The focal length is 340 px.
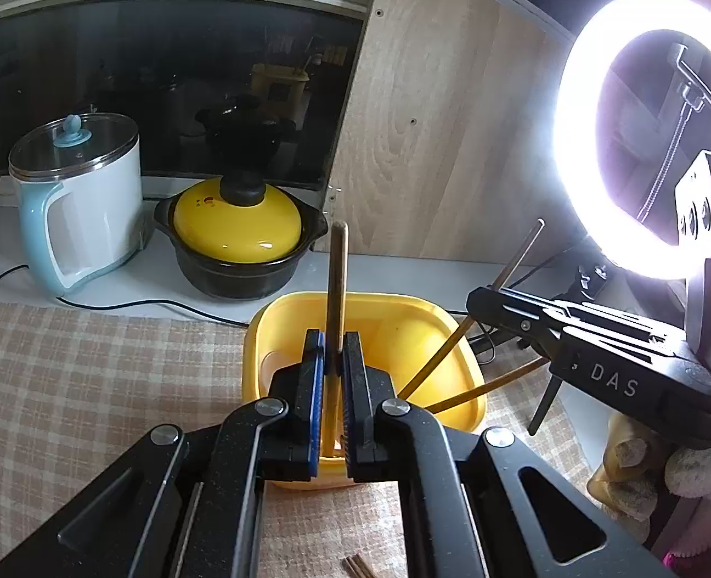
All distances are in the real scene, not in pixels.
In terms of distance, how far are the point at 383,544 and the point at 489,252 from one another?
496 mm

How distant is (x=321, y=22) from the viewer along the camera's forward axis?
344mm

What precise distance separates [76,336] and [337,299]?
0.318 m

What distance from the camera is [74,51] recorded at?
0.253 metres

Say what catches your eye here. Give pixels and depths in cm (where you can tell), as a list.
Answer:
- black cable [136,303]
- yellow tub [268,326]: 19.4 cm
- white-and-blue kettle [76,205]: 23.7 cm

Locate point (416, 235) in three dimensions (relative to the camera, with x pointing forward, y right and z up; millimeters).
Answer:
(504, 93, 80)

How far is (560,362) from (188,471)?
0.120m

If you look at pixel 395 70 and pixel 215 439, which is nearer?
pixel 215 439

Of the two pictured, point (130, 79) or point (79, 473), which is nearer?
point (79, 473)

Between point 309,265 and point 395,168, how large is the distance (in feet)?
0.565

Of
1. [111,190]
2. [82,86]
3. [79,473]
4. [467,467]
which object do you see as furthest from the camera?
[82,86]

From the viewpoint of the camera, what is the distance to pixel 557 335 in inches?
4.76

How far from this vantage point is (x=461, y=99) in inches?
14.81

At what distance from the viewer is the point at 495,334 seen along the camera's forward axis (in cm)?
35.8

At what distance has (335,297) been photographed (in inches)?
4.31

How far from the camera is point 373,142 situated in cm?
39.0

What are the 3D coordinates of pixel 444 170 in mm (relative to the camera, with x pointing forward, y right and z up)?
(441, 127, 162)

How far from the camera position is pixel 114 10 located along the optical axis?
0.776 feet
